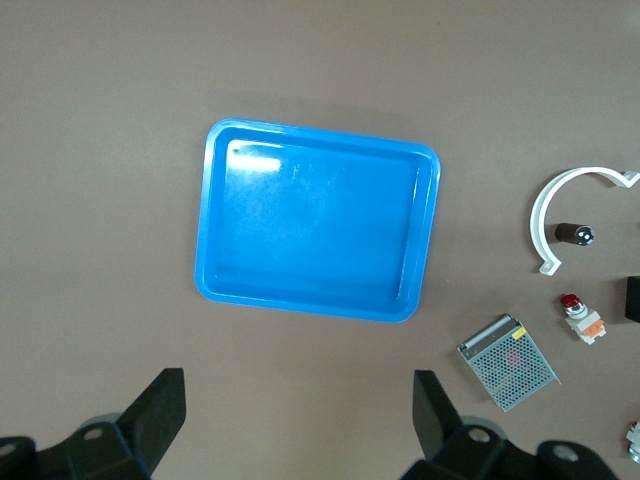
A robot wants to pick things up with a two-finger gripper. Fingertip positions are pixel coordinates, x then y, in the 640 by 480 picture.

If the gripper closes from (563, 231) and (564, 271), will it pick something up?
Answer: No

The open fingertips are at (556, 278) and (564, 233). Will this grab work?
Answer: No

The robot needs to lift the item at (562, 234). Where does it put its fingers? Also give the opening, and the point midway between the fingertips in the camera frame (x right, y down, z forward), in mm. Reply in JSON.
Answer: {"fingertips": [[567, 249], [575, 217]], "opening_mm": 48, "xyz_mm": [377, -16, 583]}

